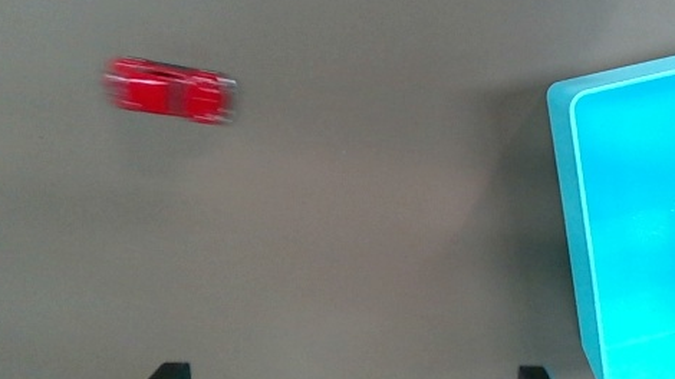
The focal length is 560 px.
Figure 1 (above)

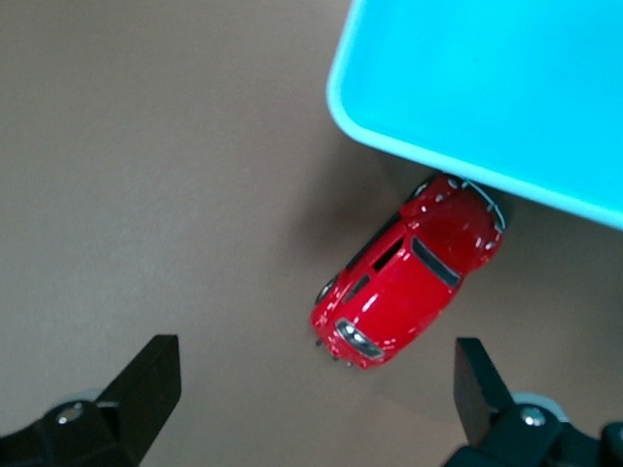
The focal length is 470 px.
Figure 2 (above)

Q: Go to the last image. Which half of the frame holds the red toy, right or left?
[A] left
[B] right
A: B
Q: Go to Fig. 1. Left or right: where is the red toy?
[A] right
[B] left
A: B
